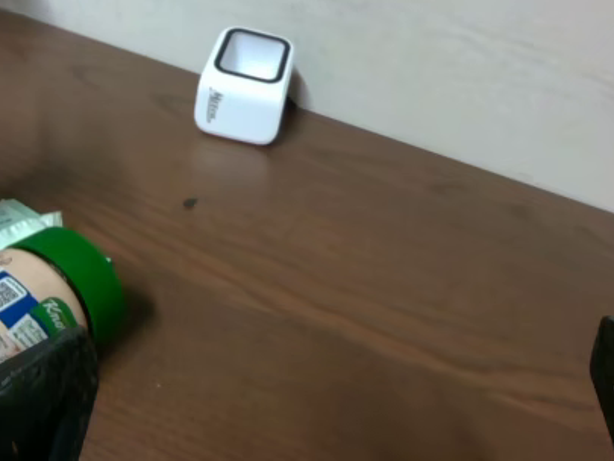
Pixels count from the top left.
(1) How far must I push the gripper forward so the fingertips line up with the jar?
Solution: roughly 109 mm
(2) The jar is on the left or the right of the end effector?
Solution: left
